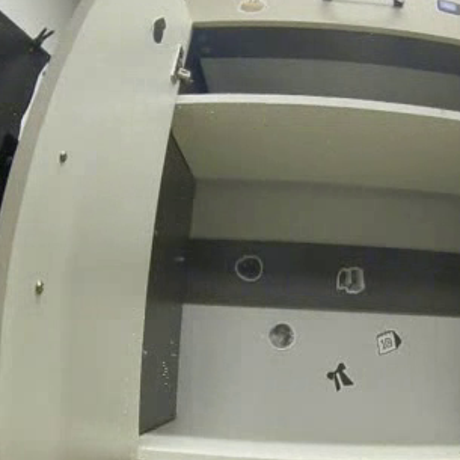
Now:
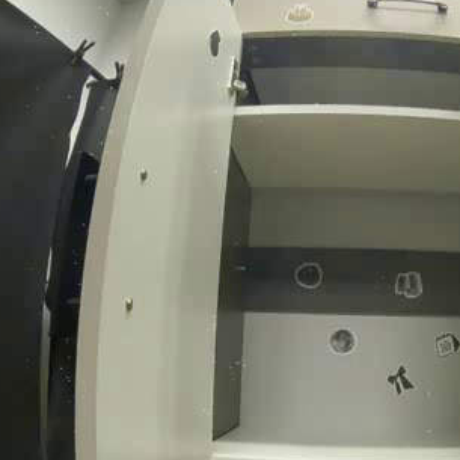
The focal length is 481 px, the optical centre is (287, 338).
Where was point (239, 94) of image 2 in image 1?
[183, 82]
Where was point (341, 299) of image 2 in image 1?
[282, 293]
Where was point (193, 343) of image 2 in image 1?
[117, 332]
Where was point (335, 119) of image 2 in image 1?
[280, 109]
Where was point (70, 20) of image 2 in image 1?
[31, 8]
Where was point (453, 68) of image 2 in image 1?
[410, 63]
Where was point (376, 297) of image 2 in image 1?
[317, 292]
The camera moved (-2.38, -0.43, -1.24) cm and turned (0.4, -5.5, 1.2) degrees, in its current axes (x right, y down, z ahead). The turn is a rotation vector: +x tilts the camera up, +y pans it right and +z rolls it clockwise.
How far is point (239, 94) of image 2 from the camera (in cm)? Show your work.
Match in image 1: (183, 82)
Lens distortion: too large to triangulate
Depth ≈ 53.6 cm
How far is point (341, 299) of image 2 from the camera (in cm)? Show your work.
Match in image 1: (282, 293)
Lens distortion: too large to triangulate
Depth ≈ 74.0 cm
